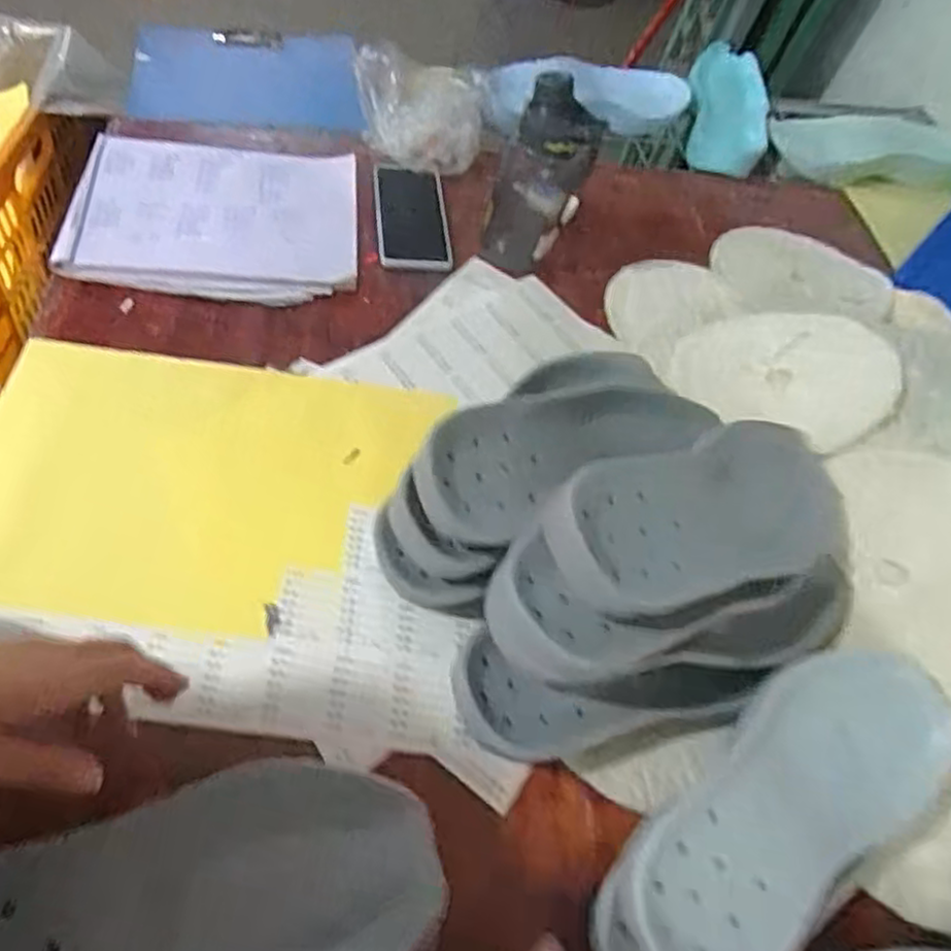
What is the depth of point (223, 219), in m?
0.794
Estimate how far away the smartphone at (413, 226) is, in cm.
84.2
